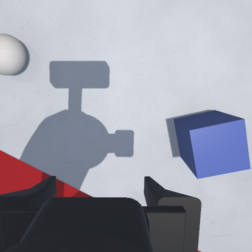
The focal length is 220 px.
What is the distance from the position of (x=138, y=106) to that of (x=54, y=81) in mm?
104

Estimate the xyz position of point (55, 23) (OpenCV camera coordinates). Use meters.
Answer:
(-0.080, -0.116, 0.242)

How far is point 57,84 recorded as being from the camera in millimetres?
255

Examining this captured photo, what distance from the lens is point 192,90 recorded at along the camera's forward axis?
0.847 feet

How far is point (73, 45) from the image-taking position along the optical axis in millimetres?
247

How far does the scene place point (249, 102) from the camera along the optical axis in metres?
0.262

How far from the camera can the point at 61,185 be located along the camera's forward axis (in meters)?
1.121

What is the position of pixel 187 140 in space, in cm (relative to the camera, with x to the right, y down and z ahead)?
(6.1, 1.5, 21.7)

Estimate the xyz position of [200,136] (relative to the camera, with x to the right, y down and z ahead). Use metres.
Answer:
(0.068, 0.010, 0.203)

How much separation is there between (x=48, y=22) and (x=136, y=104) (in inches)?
5.43

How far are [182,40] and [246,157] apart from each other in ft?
0.460

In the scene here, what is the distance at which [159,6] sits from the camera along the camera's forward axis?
24.0cm

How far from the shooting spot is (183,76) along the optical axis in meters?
0.255

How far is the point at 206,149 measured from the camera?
20.6 cm

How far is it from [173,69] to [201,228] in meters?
0.209

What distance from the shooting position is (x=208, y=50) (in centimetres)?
25.0
